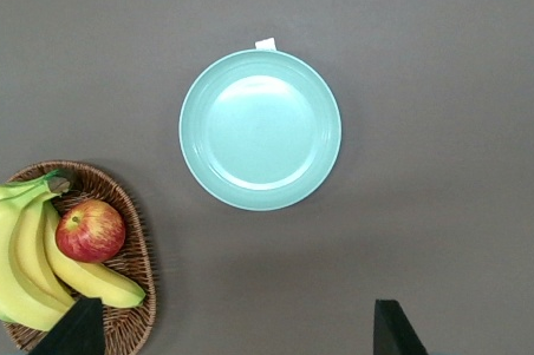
How far do I shift left or right to line up with the apple?
7.8 in left.
Along the direction of approach, how far does the pale mint-green plate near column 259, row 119 lie ahead of the tips?
16.4 in.
From the fingertips, how far forward (along the gripper axis) is the apple?
14.2 in.
